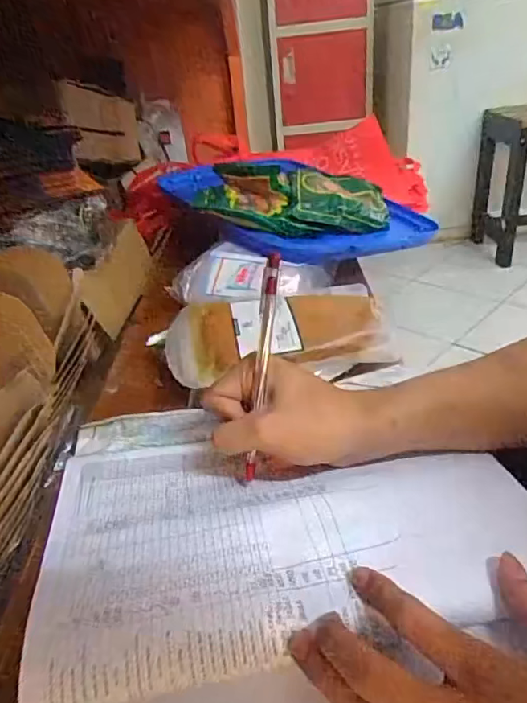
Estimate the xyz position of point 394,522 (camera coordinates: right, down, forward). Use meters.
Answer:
(0.078, 0.102, 0.313)

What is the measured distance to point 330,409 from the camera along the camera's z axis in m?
0.33

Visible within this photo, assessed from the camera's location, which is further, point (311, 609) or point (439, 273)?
point (439, 273)

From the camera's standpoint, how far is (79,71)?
50.78 inches

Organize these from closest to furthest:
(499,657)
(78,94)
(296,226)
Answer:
1. (499,657)
2. (296,226)
3. (78,94)

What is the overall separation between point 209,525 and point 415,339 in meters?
1.15

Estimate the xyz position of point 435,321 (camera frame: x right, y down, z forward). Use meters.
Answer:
(0.590, -0.103, 1.796)

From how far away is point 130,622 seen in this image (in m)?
0.27

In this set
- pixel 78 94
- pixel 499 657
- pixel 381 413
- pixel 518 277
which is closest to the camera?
pixel 499 657

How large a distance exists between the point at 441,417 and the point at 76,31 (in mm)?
1273

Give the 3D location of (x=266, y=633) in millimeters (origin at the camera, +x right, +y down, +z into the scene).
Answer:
(1, 141, 262)

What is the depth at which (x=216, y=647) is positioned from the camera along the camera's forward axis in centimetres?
26.0

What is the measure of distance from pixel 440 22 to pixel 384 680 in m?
1.92

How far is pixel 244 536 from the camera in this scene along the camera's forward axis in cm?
31.1

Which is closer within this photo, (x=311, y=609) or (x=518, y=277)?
(x=311, y=609)

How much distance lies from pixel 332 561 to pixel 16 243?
49.4 cm

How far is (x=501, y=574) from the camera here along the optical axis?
27.0 cm

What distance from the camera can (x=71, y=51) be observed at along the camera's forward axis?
1249mm

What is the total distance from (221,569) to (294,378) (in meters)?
0.13

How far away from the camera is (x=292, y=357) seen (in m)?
0.48

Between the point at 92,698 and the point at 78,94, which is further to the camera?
the point at 78,94

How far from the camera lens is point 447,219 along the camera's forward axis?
6.983 ft

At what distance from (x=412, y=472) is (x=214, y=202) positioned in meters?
0.49
